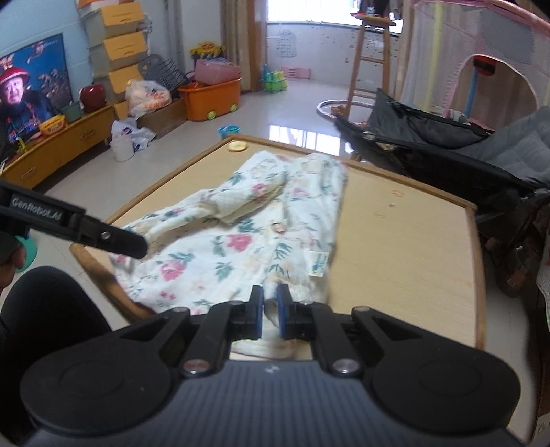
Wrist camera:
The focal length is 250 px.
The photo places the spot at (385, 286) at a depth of 0.24 meters.
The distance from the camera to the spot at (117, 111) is 1.57 meters.
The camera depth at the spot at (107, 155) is 1.57 meters.
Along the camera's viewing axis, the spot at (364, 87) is 3.17 meters out.
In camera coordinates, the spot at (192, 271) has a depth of 0.25 meters.
